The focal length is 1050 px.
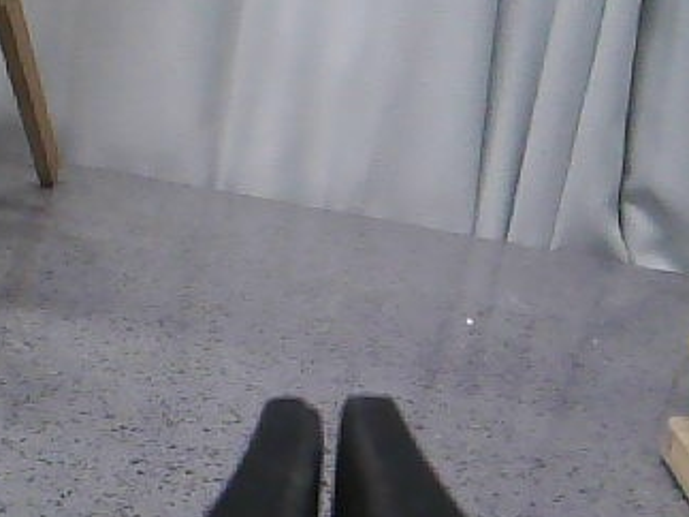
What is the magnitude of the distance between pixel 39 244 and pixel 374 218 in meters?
0.269

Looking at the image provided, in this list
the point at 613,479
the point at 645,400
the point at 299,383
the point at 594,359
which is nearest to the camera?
the point at 613,479

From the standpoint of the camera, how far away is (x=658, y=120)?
0.762 m

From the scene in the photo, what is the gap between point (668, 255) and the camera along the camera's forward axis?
0.793 meters

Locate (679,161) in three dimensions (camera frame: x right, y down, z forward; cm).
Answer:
(24.1, -7.0, 76.0)

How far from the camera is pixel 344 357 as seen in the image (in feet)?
1.679

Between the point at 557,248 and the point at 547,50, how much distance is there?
0.147m

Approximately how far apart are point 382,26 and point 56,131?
25.4 cm

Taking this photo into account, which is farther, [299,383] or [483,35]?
[483,35]

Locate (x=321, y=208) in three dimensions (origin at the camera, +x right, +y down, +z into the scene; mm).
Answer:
(-18, -38, 787)

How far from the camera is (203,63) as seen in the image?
0.765 meters

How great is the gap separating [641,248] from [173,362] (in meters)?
0.446

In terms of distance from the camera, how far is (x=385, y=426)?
10.7cm

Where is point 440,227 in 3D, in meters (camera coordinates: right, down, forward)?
(0.072, -0.023, 0.790)

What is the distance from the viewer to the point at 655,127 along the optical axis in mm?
764

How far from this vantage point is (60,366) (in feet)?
1.468

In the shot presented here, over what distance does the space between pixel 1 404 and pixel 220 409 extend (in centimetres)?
8.5

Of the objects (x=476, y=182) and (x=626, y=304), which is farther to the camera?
(x=476, y=182)

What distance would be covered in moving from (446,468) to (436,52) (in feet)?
1.324

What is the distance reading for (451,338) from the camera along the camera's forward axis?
56.5cm

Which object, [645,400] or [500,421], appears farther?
[645,400]

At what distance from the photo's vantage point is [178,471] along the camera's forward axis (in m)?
0.382

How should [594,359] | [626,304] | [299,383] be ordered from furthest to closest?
[626,304], [594,359], [299,383]
